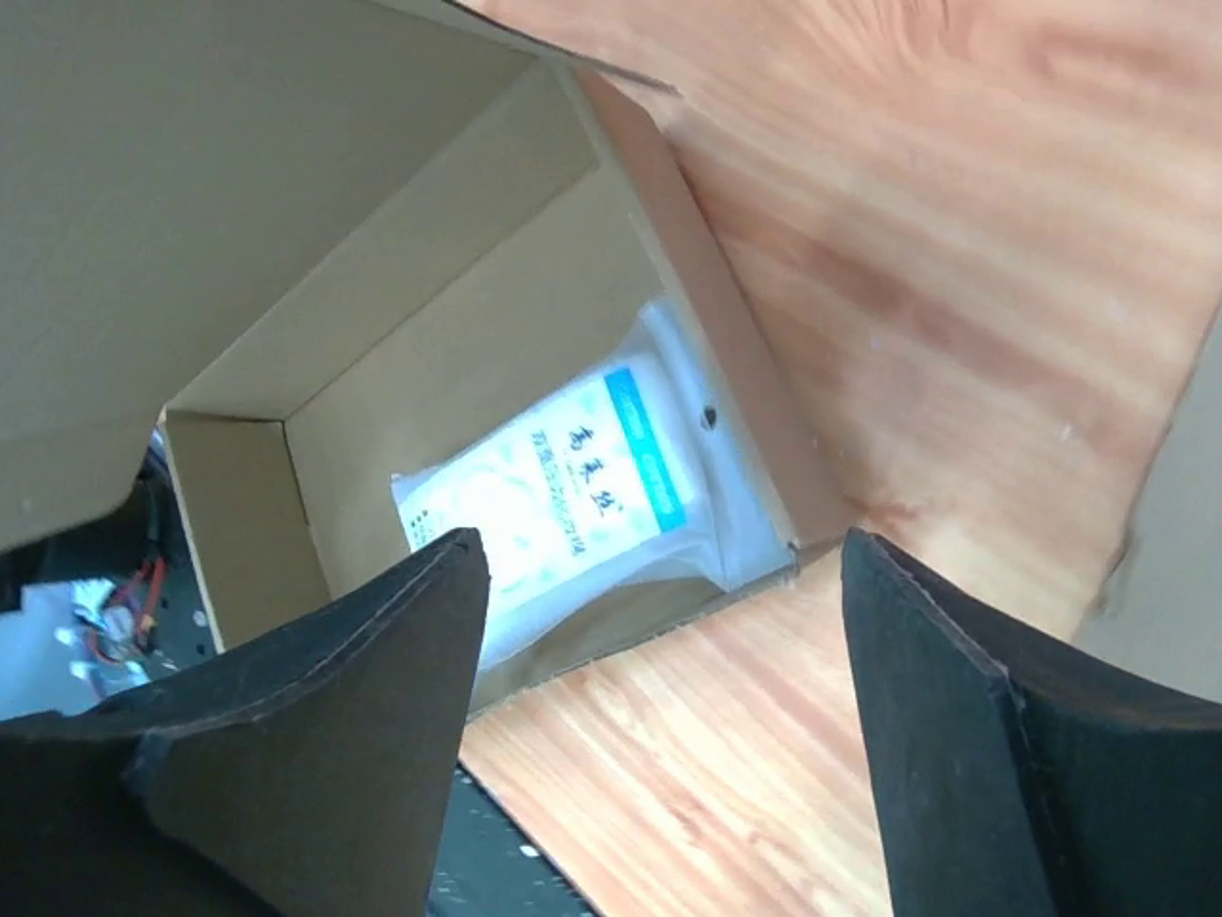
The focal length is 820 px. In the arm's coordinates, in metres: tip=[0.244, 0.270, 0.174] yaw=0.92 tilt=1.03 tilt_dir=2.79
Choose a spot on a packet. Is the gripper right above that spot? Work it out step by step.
Packet: at (577, 488)
Going straight down, the gripper lands at: (800, 539)
Offset right in the image ≈ -0.084 m
Offset up in the image ≈ 0.018 m
Image right, in the arm's axes = (cos(yaw), sin(yaw)) = (cos(0.92), sin(0.92)) = (0.606, 0.796)
Image up, in the arm's axes = (-sin(yaw), cos(yaw)) = (-0.796, 0.606)
Move = offset right · image right + offset up · image up = -0.084 · (0.606, 0.796) + 0.018 · (-0.796, 0.606) = (-0.065, -0.056) m
Goal = tip + move = (0.244, 0.270) + (-0.065, -0.056) = (0.179, 0.214) m
Distance to move = √((-0.065)² + (-0.056)²) = 0.086 m
Lined up (within 0.02 m)? 0.086 ≥ 0.02, so no
